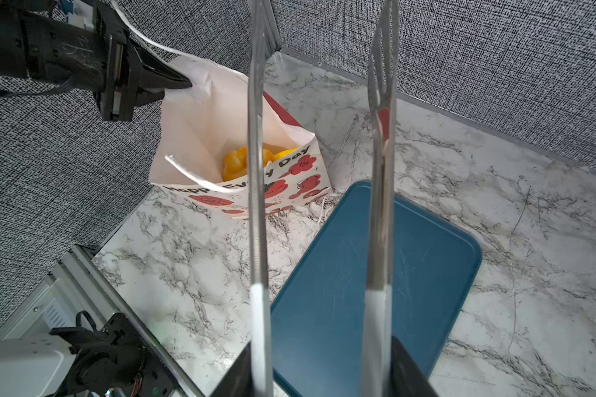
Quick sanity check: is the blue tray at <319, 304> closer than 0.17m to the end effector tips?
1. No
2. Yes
1
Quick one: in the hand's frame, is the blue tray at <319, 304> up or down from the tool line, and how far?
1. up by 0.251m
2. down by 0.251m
2
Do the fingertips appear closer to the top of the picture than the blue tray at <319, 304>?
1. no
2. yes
1
